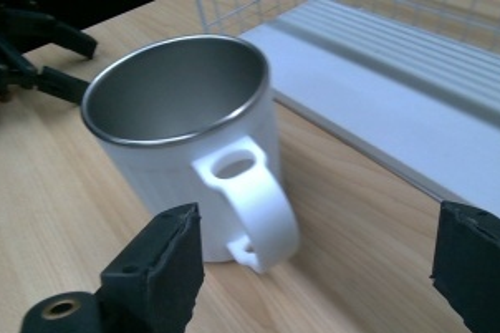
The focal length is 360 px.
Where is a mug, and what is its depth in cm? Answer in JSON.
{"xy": [194, 98], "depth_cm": 19.3}
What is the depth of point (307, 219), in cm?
23.2
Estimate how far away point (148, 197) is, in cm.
16.9
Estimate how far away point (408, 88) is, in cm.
28.2
